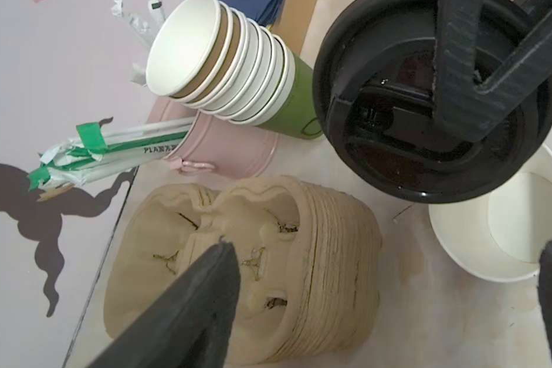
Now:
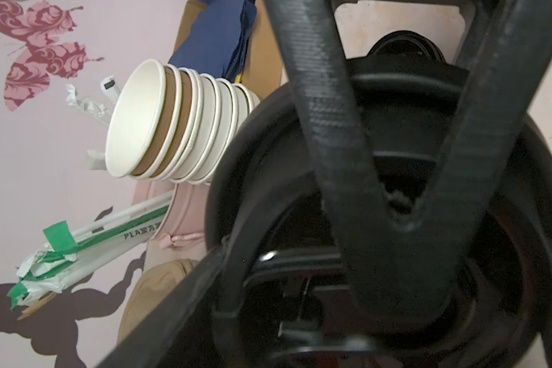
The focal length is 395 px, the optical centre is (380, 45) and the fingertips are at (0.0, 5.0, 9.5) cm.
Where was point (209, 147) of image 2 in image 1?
[246, 87]
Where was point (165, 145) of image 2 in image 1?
[210, 76]
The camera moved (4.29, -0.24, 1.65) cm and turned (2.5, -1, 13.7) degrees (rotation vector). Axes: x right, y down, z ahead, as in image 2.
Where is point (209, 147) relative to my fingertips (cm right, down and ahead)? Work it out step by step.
In image 1: (246, 87)
Lens distortion: small
With the camera's turn undone = (246, 87) rotated by (-2.5, 1, -13.7) degrees = (268, 134)
Parallax in x = 268 - 209 = 59 px
Pixels from centre = 268 - 380 = -112 px
Depth = (focal length * move right - pixels from centre * move ahead) / parallax = (395 * 4.29 - (-112) * 1.65) / 59 = (1694.55 - (-184.8)) / 59 = 1879.35 / 59 = 31.9 cm
Right of the camera ~ -13.9 cm
Down from the camera ~ 7.7 cm
Offset = (right, down, depth) - fingertips = (-13.9, 7.7, 31.9) - (0.0, 5.0, 9.5) = (-13.9, 2.7, 22.4) cm
If I closed now, would that point be between the fingertips? no
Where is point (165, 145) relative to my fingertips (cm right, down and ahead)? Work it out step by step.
In image 1: (210, 76)
Lens distortion: small
With the camera's turn undone = (210, 76) rotated by (-2.5, 1, -13.7) degrees = (231, 132)
Parallax in x = 231 - 165 = 66 px
Pixels from centre = 231 - 380 = -149 px
Depth = (focal length * move right - pixels from centre * move ahead) / parallax = (395 * 4.29 - (-149) * 1.65) / 66 = (1694.55 - (-245.85)) / 66 = 1940.4 / 66 = 29.4 cm
Right of the camera ~ -16.1 cm
Down from the camera ~ 7.0 cm
Offset = (right, down, depth) - fingertips = (-16.1, 7.0, 29.4) - (0.0, 5.0, 9.5) = (-16.1, 2.0, 19.9) cm
If I closed now, would that point be between the fingertips? no
